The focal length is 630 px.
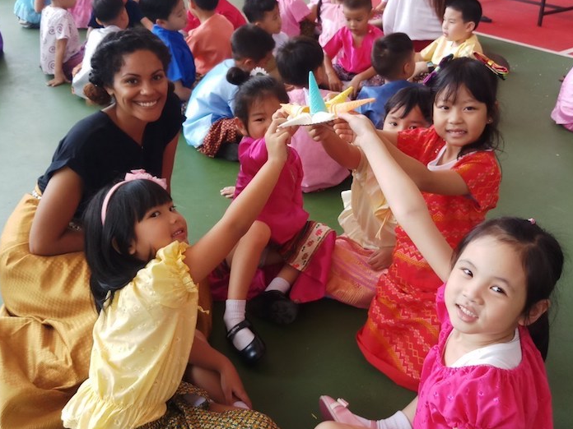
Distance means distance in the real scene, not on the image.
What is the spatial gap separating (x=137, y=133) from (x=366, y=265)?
92 cm

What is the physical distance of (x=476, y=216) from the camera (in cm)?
181

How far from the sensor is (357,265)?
7.38 ft

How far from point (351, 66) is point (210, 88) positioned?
0.99m

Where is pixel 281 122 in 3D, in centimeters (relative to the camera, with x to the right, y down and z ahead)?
(-1, -25, 169)

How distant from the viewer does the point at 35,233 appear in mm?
1899

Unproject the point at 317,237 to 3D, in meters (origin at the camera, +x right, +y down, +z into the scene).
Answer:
(0.11, 0.08, 2.25)

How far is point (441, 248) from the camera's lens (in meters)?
1.41

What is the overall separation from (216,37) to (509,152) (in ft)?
6.37

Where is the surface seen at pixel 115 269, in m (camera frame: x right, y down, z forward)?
(-0.41, 0.13, 1.51)

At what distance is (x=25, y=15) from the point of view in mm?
5695

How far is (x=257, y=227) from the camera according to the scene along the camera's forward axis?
2.11m

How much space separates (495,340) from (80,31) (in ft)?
17.5

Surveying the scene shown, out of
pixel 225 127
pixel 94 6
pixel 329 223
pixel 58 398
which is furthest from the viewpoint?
pixel 94 6

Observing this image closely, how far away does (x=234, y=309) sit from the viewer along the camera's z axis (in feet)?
6.75

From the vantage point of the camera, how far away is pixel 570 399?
1846mm

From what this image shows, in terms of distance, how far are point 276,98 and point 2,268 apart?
1037 mm

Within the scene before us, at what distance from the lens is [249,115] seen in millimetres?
2197

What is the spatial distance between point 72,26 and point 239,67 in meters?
1.90

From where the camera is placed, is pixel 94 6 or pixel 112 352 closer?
pixel 112 352

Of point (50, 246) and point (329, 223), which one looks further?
point (329, 223)

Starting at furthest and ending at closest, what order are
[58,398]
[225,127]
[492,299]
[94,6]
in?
[94,6] → [225,127] → [58,398] → [492,299]

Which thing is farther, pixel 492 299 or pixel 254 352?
pixel 254 352
